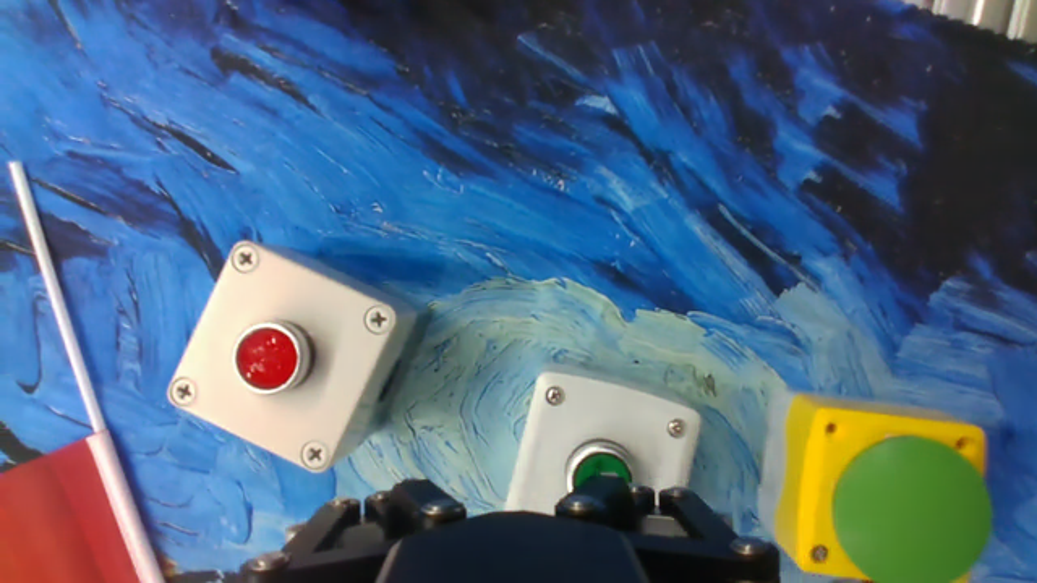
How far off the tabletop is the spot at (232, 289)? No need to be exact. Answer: Roughly 8 centimeters
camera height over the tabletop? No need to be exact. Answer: Roughly 38 centimeters
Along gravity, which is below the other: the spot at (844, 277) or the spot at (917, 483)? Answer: The spot at (844, 277)
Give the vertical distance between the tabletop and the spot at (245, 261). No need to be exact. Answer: Roughly 8 centimeters
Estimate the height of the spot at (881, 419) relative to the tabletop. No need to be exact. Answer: Roughly 6 centimeters
